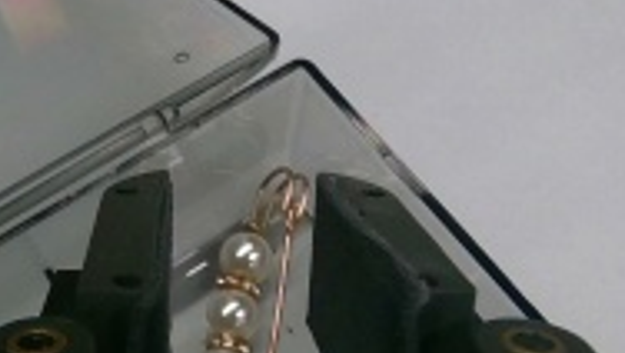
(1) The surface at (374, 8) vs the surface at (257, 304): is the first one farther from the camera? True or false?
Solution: True
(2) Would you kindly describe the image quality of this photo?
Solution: Slightly blurry and low resolution.
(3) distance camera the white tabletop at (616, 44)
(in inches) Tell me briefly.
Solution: Roughly 8.1 inches from the viewpoint.
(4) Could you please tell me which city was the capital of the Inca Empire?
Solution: Cusco was the capital of the Inca Empire.
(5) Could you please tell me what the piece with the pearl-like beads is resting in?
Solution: It is inside an open clear plastic box.
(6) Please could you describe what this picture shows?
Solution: Two dark gripper jaws are positioned on either side of a gold-coloured metal piece with white pearl-like beads in an open clear plastic box on a pale surface.
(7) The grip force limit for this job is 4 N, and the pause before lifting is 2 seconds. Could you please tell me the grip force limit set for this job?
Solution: The grip force limit is 4 N.
